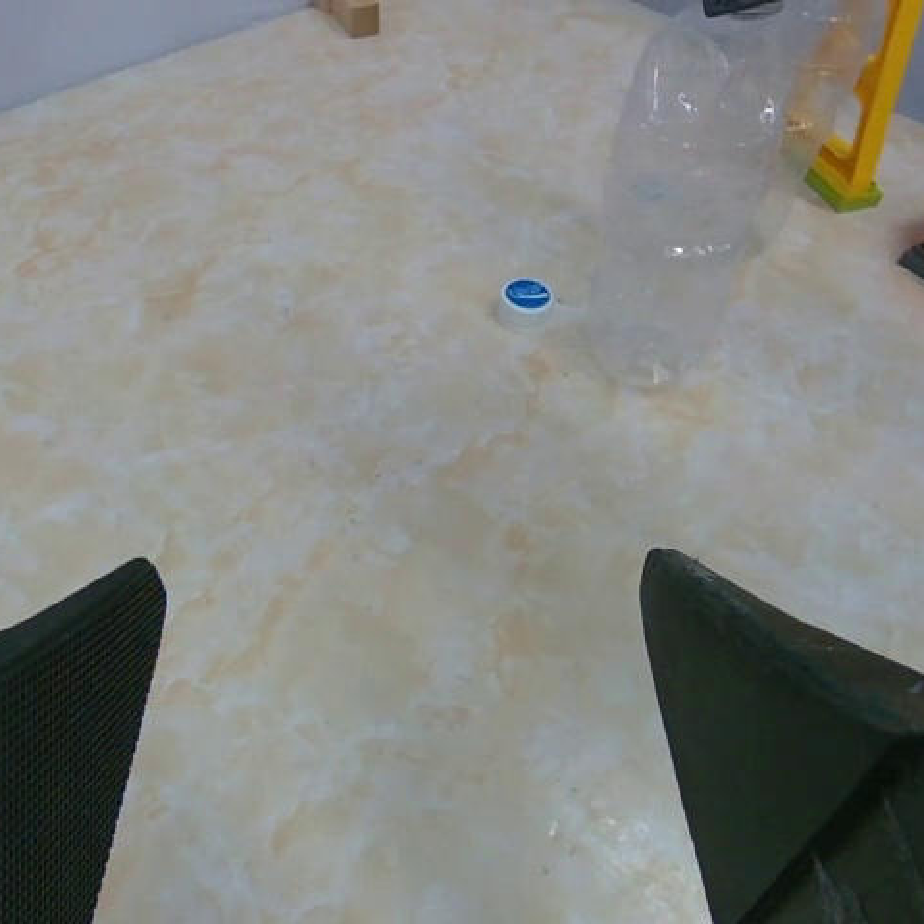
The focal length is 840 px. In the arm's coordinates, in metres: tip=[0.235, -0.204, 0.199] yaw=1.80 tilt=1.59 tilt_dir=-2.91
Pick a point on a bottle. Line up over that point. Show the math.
Bottle: at (699, 126)
Spot straight below the gripper: (394, 870)
Offset right in the picture ≈ 0.124 m
Offset up in the picture ≈ 0.253 m
Picture right, in the arm's axes = (cos(yaw), sin(yaw)) = (cos(1.80), sin(1.80)) = (-0.227, 0.974)
Picture up, in the arm's axes = (-sin(yaw), cos(yaw)) = (-0.974, -0.227)
Move = offset right * picture right + offset up * picture up = 0.124 * (-0.227, 0.974) + 0.253 * (-0.974, -0.227) = (-0.275, 0.063) m
Goal = tip + move = (0.235, -0.204) + (-0.275, 0.063) = (-0.040, -0.141) m
Distance to move = sqrt((-0.275)^2 + 0.063^2) = 0.282 m
Already lined up (within 0.02 m)? 0.282 >= 0.02, so no
